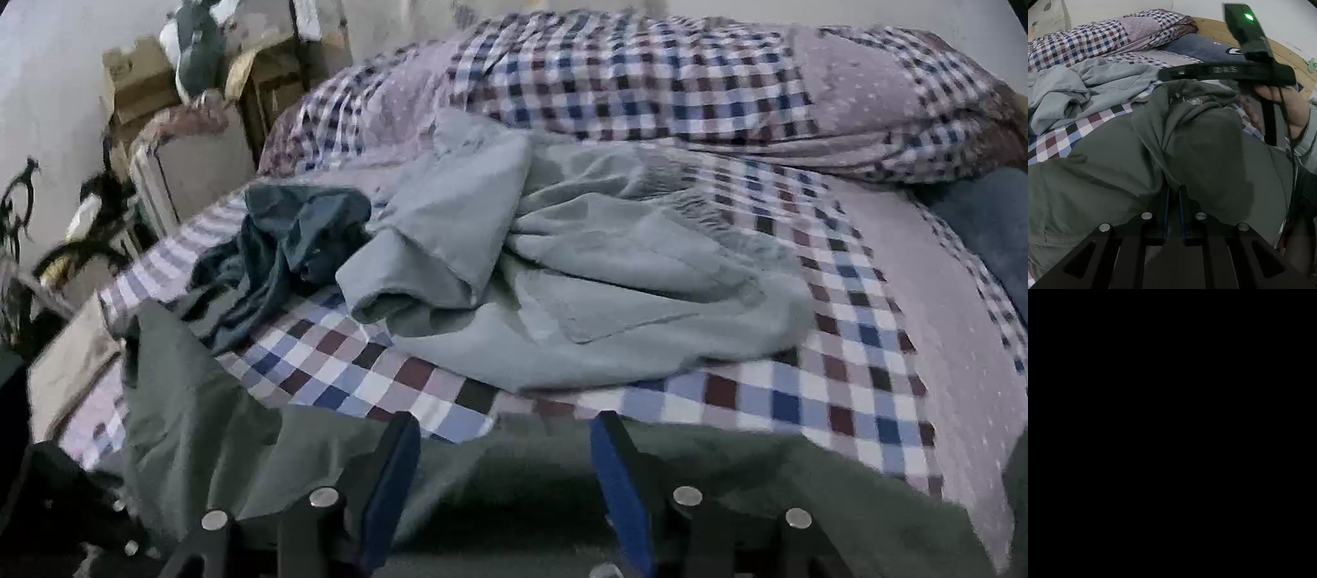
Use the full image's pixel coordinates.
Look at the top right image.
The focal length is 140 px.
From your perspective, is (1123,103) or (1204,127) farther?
(1123,103)

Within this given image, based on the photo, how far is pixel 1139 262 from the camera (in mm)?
41

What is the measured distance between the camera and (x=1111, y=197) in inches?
4.70

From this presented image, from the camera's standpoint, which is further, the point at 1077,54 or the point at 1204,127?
the point at 1077,54

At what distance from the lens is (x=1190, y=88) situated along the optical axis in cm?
30.4

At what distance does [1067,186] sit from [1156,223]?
11.8 centimetres

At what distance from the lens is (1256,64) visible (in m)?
0.108

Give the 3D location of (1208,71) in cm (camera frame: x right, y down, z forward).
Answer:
(3.9, -8.1, 13.2)

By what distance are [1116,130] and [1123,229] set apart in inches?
5.27

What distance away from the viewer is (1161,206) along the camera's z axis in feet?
0.288

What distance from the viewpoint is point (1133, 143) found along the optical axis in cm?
15.8

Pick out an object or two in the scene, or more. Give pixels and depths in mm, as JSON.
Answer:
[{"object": "green T-shirt", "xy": [1104, 178], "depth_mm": 132}]

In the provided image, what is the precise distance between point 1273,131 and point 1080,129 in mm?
305

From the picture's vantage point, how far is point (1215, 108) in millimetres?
265

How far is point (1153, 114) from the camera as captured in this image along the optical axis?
7.61 inches

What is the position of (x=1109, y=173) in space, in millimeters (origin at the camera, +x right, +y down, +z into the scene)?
(-69, 30, 136)

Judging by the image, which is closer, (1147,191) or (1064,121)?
(1147,191)
